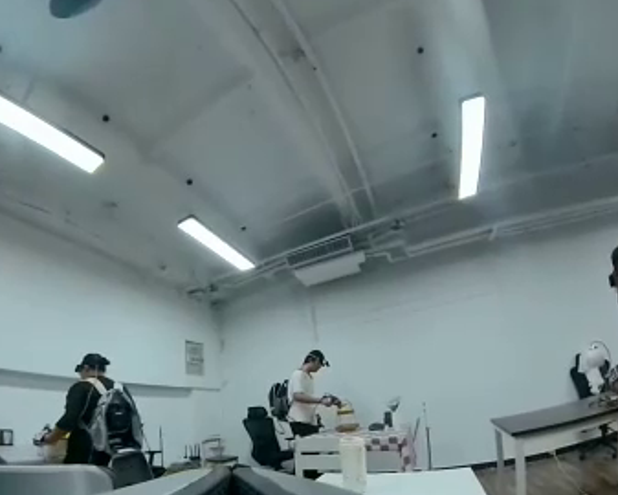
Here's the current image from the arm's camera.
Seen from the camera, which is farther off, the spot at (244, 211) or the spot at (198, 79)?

the spot at (244, 211)

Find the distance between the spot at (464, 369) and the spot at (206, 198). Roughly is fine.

3.8 m

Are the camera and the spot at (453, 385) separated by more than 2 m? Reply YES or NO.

YES

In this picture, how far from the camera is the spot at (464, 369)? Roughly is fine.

3.2 m

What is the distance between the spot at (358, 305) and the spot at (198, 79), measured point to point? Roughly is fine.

3.4 m

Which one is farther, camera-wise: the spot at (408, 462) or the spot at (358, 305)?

the spot at (358, 305)

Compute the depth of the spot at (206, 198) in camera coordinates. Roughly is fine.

3.1 m

